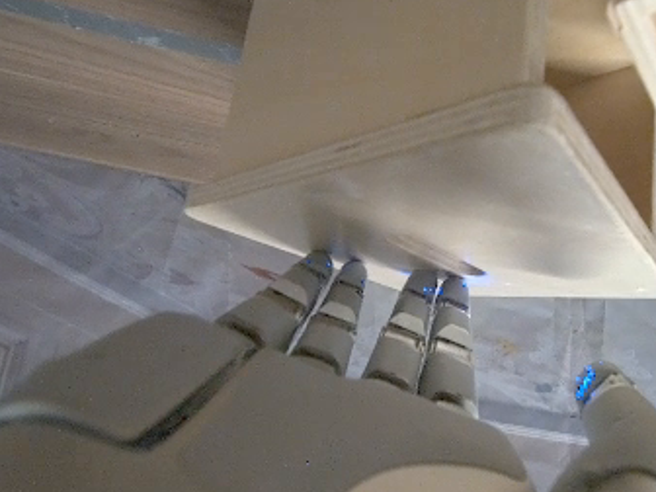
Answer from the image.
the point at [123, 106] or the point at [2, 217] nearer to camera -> The point at [123, 106].
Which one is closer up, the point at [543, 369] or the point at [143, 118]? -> The point at [143, 118].
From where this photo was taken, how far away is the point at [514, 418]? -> 46.1 centimetres.
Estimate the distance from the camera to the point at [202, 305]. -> 49.0 centimetres.
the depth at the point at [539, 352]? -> 48.1 centimetres.
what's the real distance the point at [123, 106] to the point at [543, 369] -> 47.2 centimetres.
